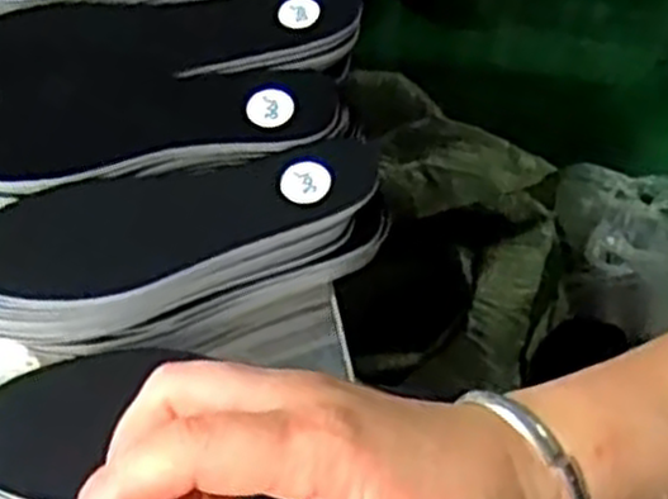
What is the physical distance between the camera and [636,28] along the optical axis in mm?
1729

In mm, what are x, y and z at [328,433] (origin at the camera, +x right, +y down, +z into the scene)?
(-1, 47, 251)

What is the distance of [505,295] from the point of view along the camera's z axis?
1.08 m

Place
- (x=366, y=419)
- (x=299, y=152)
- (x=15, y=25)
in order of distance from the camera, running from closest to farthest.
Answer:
(x=366, y=419) → (x=299, y=152) → (x=15, y=25)

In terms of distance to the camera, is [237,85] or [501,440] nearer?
[501,440]

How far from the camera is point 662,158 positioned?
190.1 cm

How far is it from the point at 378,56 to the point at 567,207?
2.050 feet

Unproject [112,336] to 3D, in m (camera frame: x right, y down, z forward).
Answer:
(-0.123, 0.048, 0.552)

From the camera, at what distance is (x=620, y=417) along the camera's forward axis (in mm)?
294

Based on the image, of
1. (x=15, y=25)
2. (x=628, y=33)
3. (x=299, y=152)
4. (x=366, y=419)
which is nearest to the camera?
(x=366, y=419)

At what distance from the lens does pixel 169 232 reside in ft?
2.01

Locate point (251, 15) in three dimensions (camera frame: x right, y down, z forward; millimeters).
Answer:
(-55, -158, 657)

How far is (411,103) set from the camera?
4.403 ft

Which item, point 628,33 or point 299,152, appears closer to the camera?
point 299,152

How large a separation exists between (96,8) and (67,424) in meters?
0.29

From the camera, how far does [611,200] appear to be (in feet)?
4.62

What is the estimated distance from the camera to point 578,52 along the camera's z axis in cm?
180.7

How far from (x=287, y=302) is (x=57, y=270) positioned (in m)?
0.15

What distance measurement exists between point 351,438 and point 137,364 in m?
0.30

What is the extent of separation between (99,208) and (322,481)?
15.54 inches

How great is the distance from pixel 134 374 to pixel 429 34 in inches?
56.15

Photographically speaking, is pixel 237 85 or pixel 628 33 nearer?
pixel 237 85

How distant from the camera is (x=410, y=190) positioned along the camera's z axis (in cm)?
112.9
